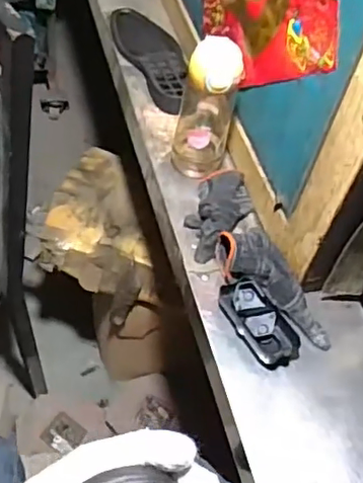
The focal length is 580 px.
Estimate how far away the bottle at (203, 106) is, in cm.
80.0
